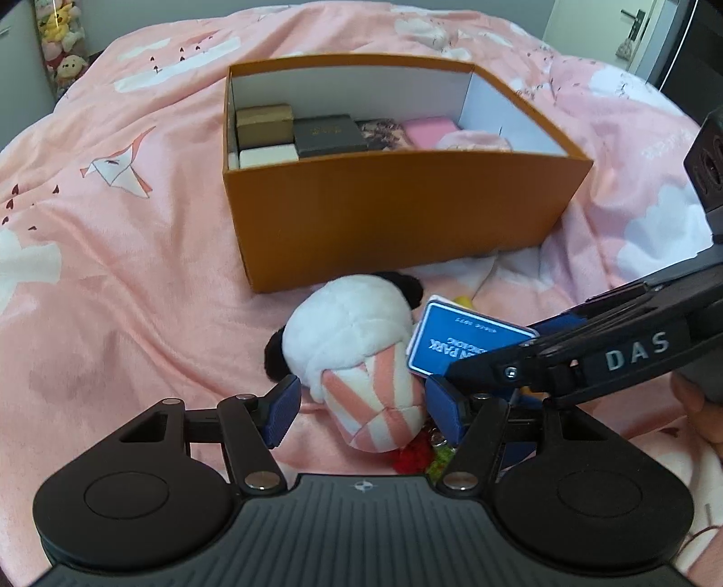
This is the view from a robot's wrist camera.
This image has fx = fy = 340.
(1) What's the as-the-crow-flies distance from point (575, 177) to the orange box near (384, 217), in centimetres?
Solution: Best guess: 18.3 cm.
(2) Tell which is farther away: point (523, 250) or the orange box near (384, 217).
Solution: Point (523, 250) lies farther out.
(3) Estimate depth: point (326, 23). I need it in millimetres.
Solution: Roughly 433 mm.
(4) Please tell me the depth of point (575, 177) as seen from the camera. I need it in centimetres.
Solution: Its depth is about 24.3 cm.
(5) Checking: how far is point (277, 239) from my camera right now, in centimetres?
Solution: It's roughly 21.3 cm from the lens.
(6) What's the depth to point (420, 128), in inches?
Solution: Roughly 15.1 in from the viewpoint.
